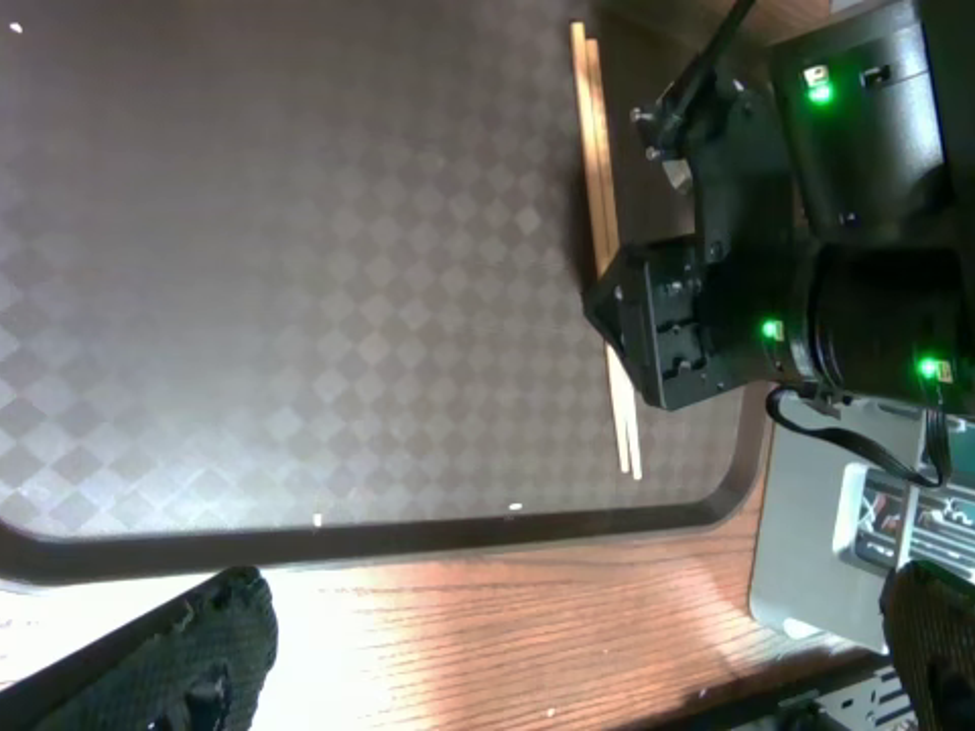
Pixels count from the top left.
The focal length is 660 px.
Prompt: Along the approach axis, how far is the brown tray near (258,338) ahead of the jaws? A rough figure will do.
Response: 18 centimeters

Prompt: Does the end effector have to travel left to line up with the brown tray?
Response: yes

